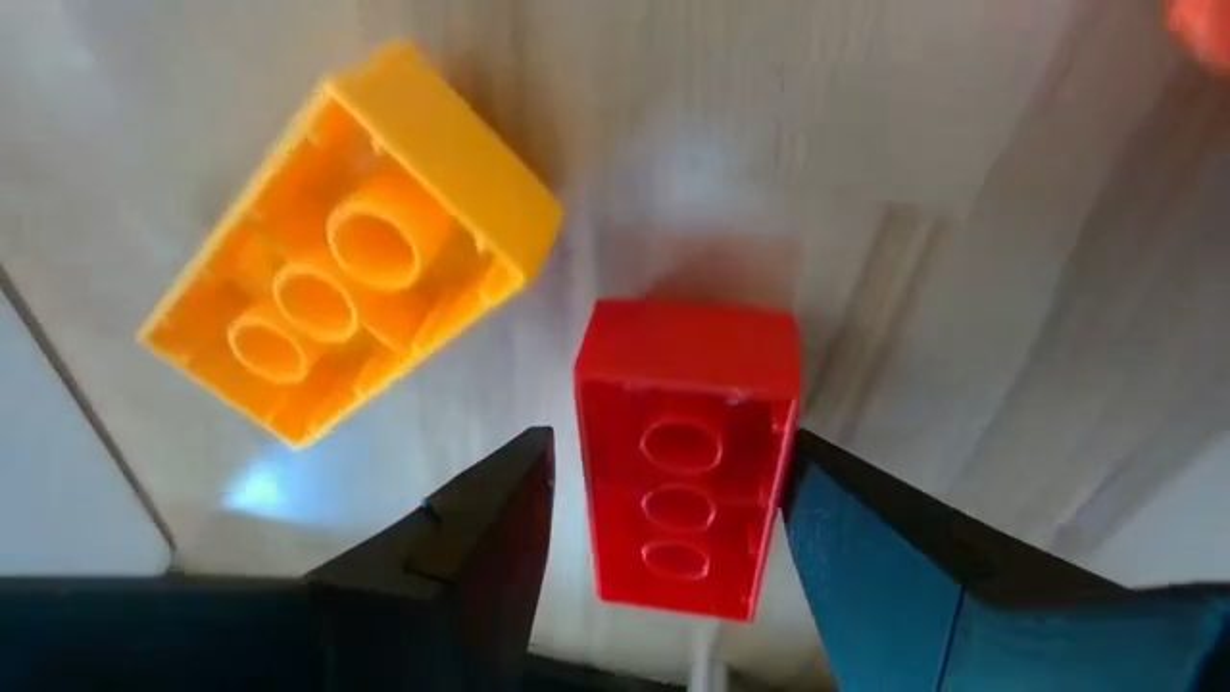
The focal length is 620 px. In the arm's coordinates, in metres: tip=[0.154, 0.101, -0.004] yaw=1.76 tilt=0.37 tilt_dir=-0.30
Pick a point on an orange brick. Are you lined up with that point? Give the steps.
Orange brick: at (356, 241)
Where the gripper would land: (677, 459)
Offset right in the image ≈ -0.044 m
Offset up in the image ≈ 0.044 m
Image right, in the arm's axes = (cos(yaw), sin(yaw)) = (cos(1.76), sin(1.76)) = (-0.188, 0.982)
Image up, in the arm's axes = (-sin(yaw), cos(yaw)) = (-0.982, -0.188)
Move = offset right × image right + offset up × image up = -0.044 × (-0.188, 0.982) + 0.044 × (-0.982, -0.188) = (-0.035, -0.051) m
Target = tip + move = (0.154, 0.101) + (-0.035, -0.051) = (0.119, 0.050) m
Distance to move = √((-0.035)² + (-0.051)²) = 0.062 m
Lined up (within 0.02 m)? 0.062 ≥ 0.02, so no
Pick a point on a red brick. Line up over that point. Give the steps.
Red brick: at (683, 471)
Where the gripper would land: (677, 459)
Offset right in the image ≈ 0.001 m
Offset up in the image ≈ 0.009 m
Image right, in the arm's axes = (cos(yaw), sin(yaw)) = (cos(1.76), sin(1.76)) = (-0.188, 0.982)
Image up, in the arm's axes = (-sin(yaw), cos(yaw)) = (-0.982, -0.188)
Move = offset right × image right + offset up × image up = 0.001 × (-0.188, 0.982) + 0.009 × (-0.982, -0.188) = (-0.009, -0.001) m
Target = tip + move = (0.154, 0.101) + (-0.009, -0.001) = (0.145, 0.100) m
Distance to move = √((-0.009)² + (-0.001)²) = 0.009 m
Lined up to begin with (within 0.02 m)? 0.009 < 0.02, so yes
